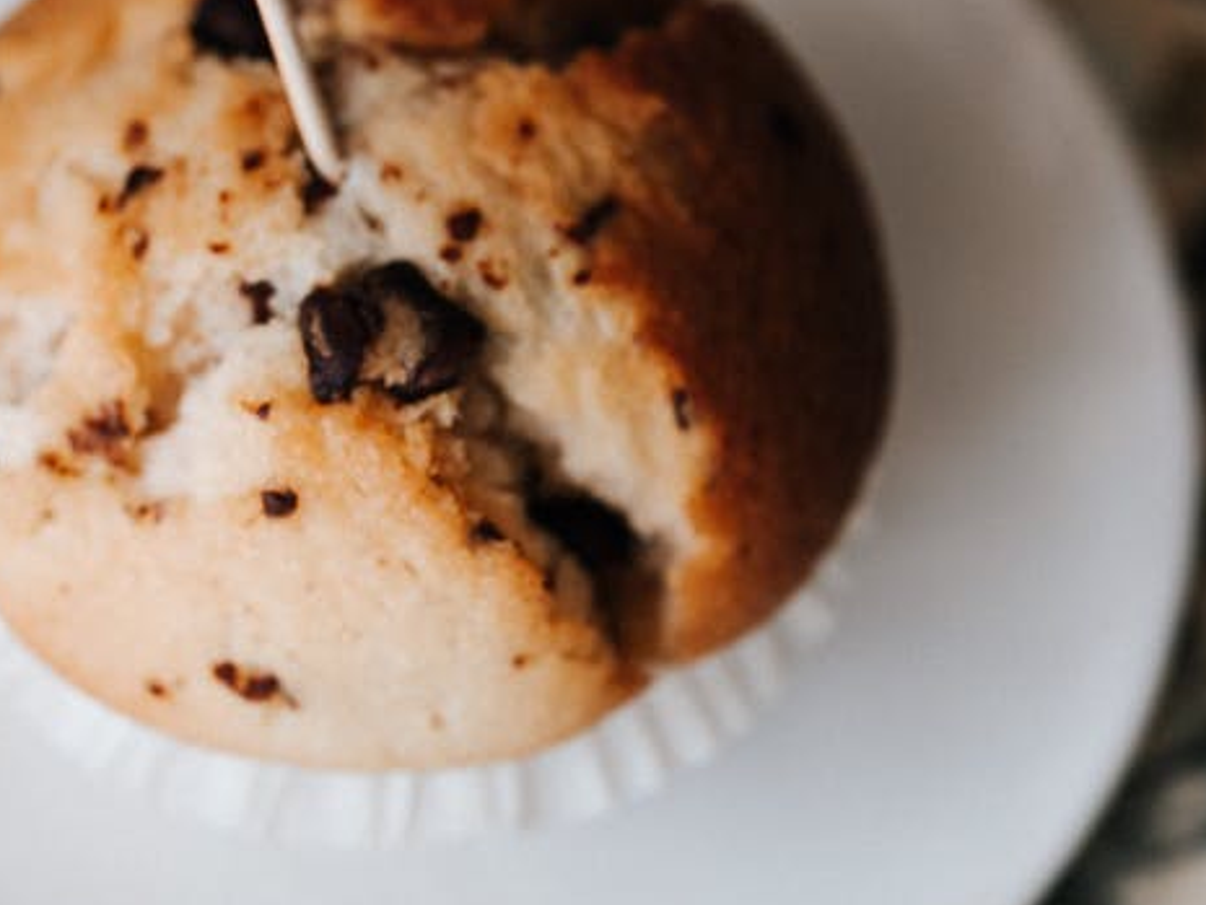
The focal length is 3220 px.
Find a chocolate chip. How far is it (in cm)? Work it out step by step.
Pixel: (385, 335)
Edges: (304, 338), (486, 335)
Apparent span = sqrt((486 - 304)^2 + (338 - 335)^2) = 182 px
True span: about 1.2 cm
Distance from the camera = focal length * true span / apparent span = 3220 * 1.2 / 182 = 21.2 cm
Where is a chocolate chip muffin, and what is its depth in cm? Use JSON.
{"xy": [382, 340], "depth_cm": 21.4}
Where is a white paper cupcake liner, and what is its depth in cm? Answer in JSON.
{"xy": [346, 792], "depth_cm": 23.4}
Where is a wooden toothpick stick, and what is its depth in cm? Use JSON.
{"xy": [299, 81], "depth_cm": 21.1}
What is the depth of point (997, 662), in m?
0.260
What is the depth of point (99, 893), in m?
0.250
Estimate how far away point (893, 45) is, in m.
0.275
